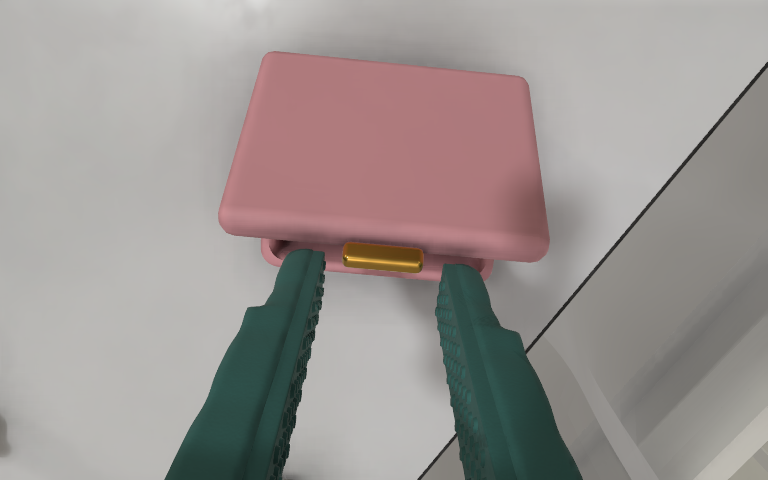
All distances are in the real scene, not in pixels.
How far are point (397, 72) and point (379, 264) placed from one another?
79 millimetres

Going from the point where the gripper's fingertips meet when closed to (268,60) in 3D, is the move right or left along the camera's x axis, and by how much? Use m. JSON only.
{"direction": "left", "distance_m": 0.041}

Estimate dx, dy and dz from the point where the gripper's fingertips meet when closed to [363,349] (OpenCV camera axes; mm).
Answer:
(-10, 46, 130)

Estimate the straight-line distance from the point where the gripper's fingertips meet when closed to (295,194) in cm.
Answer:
3.7

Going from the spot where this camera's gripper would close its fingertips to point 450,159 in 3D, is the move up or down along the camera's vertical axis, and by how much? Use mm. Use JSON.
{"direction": "up", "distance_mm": 38}

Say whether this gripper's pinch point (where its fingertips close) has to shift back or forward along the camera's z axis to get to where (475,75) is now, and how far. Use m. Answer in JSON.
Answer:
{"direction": "forward", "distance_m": 0.037}

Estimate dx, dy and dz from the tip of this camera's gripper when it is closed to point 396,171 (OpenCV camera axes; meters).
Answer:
(0.005, -0.034, 0.008)

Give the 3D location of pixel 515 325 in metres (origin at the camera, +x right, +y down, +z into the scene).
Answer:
(0.069, 0.045, 0.294)

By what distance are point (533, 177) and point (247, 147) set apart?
91 mm

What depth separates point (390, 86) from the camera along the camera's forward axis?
0.650ft

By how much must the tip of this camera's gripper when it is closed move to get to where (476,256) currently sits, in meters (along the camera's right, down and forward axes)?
(0.029, -0.008, 0.002)

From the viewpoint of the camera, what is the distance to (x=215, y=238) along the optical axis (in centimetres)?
28.0

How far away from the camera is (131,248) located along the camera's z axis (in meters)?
0.282

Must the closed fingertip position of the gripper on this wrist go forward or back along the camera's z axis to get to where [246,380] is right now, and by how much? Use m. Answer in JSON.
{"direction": "back", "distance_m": 0.066}

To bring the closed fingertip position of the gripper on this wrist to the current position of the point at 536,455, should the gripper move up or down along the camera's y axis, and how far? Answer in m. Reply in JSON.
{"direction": "down", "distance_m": 0.022}

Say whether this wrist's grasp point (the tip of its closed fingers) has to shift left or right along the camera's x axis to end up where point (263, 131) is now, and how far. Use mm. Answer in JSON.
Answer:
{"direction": "left", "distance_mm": 38}

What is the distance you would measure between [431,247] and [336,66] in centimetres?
8.0

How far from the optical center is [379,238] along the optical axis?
0.541 feet

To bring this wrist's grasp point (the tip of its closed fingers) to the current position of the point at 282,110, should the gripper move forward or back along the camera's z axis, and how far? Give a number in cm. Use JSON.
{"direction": "forward", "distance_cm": 1.9}

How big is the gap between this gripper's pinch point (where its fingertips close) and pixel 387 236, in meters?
0.014
